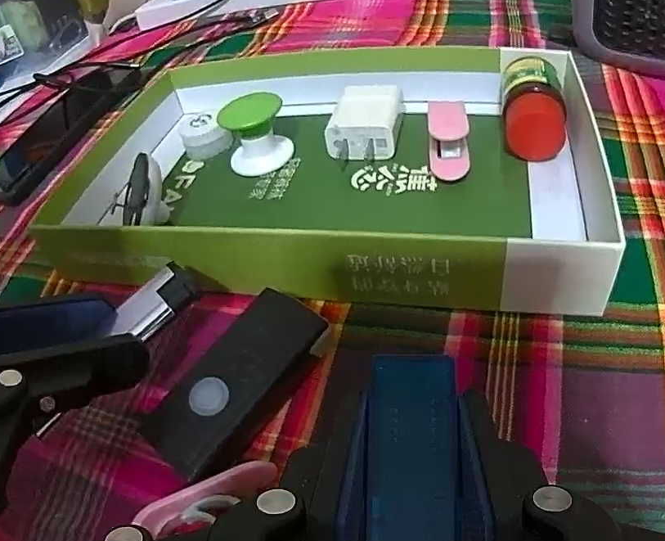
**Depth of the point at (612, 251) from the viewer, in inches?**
about 5.2 inches

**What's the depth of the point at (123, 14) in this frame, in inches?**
about 21.9 inches

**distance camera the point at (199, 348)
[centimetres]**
about 18.2 centimetres

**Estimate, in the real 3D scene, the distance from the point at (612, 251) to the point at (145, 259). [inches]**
about 6.6 inches

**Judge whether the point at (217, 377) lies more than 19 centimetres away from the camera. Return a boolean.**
false

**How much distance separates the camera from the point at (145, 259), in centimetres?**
about 19.2 centimetres

